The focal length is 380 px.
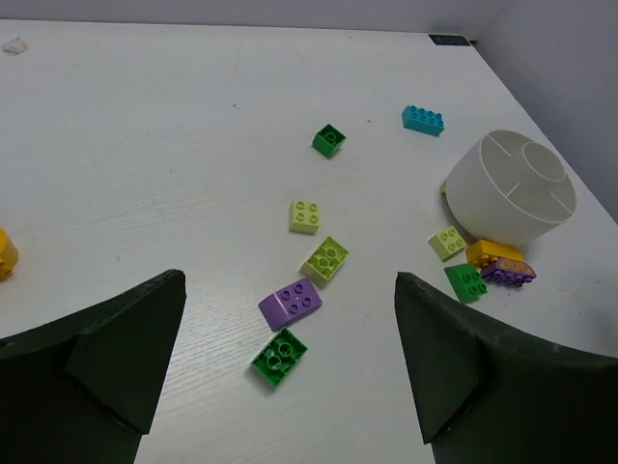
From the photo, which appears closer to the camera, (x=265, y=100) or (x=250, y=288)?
(x=250, y=288)

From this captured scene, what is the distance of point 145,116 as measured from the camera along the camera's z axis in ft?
1.515

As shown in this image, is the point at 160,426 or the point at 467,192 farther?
the point at 467,192

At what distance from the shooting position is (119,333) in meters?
0.097

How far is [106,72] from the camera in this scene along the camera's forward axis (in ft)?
1.559

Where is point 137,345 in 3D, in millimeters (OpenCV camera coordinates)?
(-47, 32, 108)

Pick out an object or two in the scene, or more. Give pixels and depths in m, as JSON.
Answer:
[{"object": "green brick", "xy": [280, 355], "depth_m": 0.353}, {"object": "purple brick", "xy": [292, 302], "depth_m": 0.385}]

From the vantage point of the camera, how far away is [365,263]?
0.457m

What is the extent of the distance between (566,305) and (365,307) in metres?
0.314

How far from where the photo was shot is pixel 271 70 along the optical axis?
57.3cm

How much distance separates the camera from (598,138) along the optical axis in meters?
0.702

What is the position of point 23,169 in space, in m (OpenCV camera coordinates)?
(-0.285, -0.068, 0.384)

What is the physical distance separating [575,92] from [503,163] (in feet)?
1.297

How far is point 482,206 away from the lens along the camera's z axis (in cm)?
47.9

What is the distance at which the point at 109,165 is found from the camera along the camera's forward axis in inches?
16.35

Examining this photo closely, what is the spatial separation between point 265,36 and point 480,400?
645mm

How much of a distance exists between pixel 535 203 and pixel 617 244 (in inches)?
10.74

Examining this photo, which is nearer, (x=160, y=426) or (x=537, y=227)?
(x=160, y=426)
